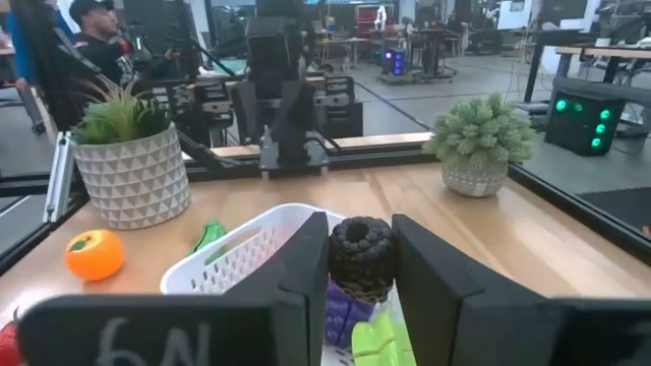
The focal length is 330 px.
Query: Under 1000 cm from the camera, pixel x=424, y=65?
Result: yes
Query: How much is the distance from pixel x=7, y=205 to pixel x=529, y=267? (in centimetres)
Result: 79.0 cm
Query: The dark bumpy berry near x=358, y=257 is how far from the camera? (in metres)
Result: 0.089 m
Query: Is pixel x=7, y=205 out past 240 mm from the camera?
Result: yes
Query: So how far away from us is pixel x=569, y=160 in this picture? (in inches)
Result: 113.0 in
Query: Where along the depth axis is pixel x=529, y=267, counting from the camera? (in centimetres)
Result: 35.4 cm
